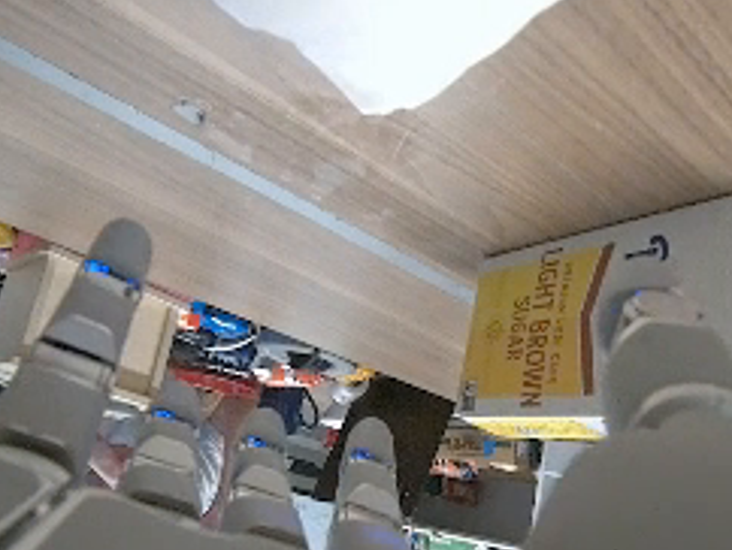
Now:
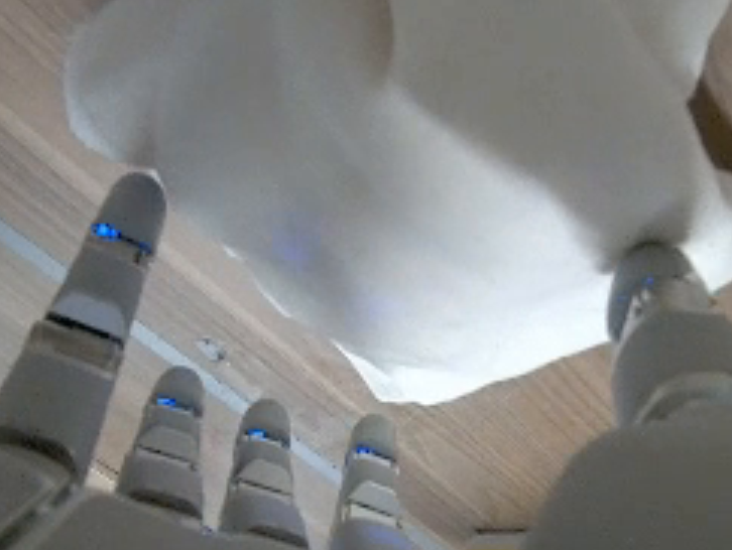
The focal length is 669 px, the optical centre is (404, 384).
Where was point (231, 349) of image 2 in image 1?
[210, 106]
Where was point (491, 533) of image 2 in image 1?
[501, 254]
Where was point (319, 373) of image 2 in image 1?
[303, 113]
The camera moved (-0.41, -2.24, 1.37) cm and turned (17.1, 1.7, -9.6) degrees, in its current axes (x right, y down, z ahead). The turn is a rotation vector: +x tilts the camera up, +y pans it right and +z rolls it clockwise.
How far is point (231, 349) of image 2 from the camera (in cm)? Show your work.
In image 1: (210, 106)
Lens distortion: small, but non-square pixels can throw off triangulation
Estimated depth: about 32.2 cm
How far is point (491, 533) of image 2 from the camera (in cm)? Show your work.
In image 1: (501, 254)
Lens distortion: small, but non-square pixels can throw off triangulation
Estimated depth: about 39.2 cm
